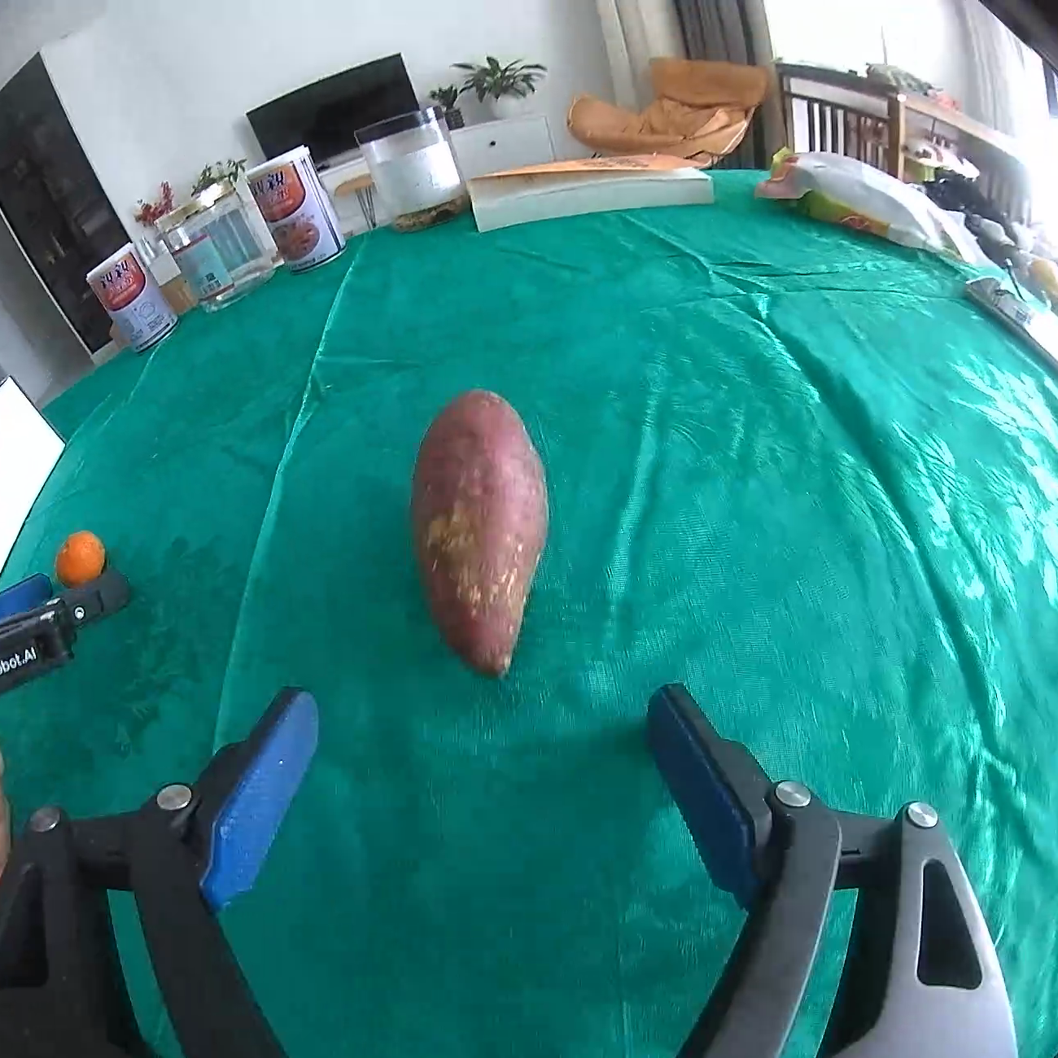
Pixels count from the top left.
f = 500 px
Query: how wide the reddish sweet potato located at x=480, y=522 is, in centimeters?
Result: 3.5cm
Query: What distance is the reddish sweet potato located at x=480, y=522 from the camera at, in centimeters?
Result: 12.3cm
